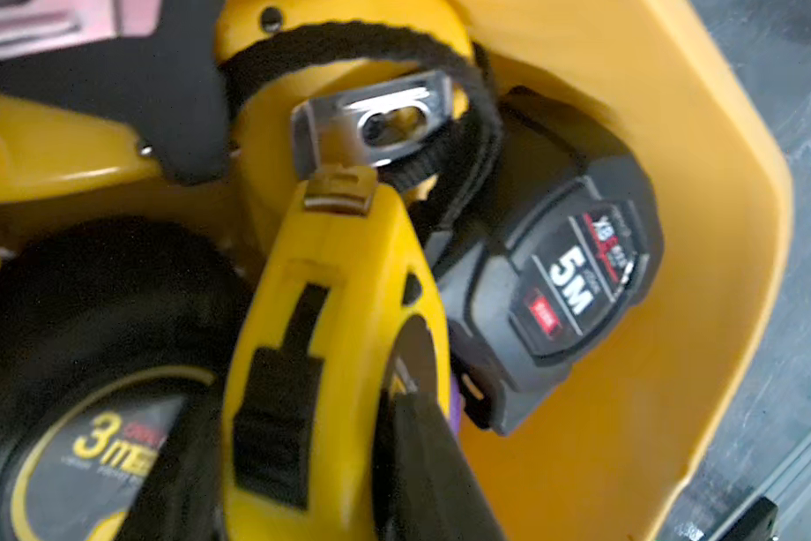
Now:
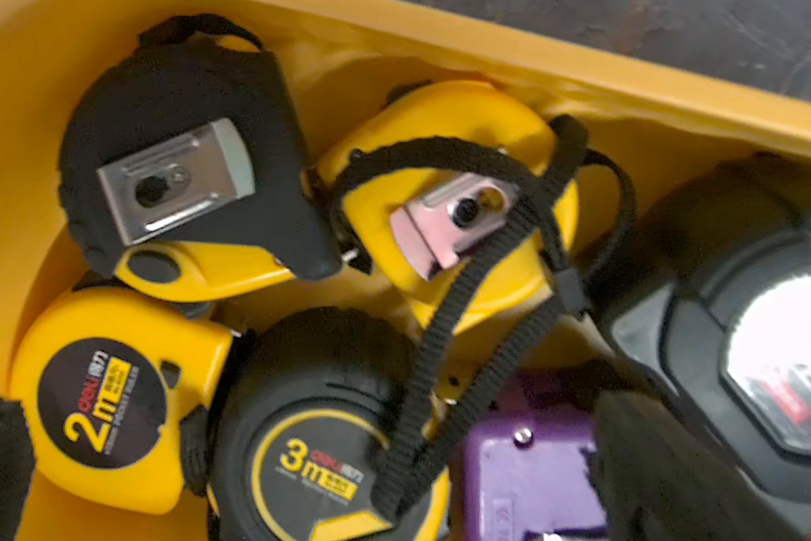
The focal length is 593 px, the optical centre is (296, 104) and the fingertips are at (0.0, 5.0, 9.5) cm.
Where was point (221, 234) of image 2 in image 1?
[62, 91]
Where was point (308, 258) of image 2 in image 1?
[196, 151]
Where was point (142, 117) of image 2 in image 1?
out of view
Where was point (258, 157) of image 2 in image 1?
out of view
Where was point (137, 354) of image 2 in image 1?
out of view
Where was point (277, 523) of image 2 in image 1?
[36, 536]
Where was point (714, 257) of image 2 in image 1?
[517, 211]
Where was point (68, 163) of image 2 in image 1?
out of view
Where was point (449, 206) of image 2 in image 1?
[361, 117]
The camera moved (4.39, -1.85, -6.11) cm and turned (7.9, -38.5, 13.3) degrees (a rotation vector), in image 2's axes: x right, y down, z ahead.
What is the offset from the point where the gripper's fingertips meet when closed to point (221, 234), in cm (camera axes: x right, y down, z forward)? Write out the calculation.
Match in image 1: (62, 91)
Lens distortion: small
Corrected for the turn = (62, 91) rotated by (-7.9, 38.5, -13.3) degrees = (487, 181)
Parallax in x = 487 - 221 = 266 px
Pixels from centre = 487 - 296 = 191 px
Depth = (focal length · move right - pixels from centre · move ahead) / parallax = (593 · 4.39 - 191 · (-6.11)) / 266 = (2603.27 - (-1167.01)) / 266 = 3770.28 / 266 = 14.2 cm
Right of the camera ≈ -1.8 cm
Down from the camera ≈ 2.9 cm
Offset = (right, down, depth) - fingertips = (-1.8, 2.9, 14.2) - (0.0, 5.0, 9.5) = (-1.8, -2.1, 4.7) cm
Between the fingers? no
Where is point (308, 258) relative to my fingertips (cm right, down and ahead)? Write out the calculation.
Match in image 1: (196, 151)
Lens distortion: small
Corrected for the turn = (196, 151) rotated by (-7.9, 38.5, -13.3) degrees = (651, 222)
Parallax in x = 651 - 308 = 343 px
Pixels from centre = 651 - 296 = 355 px
Depth = (focal length · move right - pixels from centre · move ahead) / parallax = (593 · 4.39 - 355 · (-6.11)) / 343 = (2603.27 - (-2169.05)) / 343 = 4772.32 / 343 = 13.9 cm
Right of the camera ≈ 0.3 cm
Down from the camera ≈ 3.4 cm
Offset = (right, down, depth) - fingertips = (0.3, 3.4, 13.9) - (0.0, 5.0, 9.5) = (0.3, -1.6, 4.4) cm
Between the fingers? no
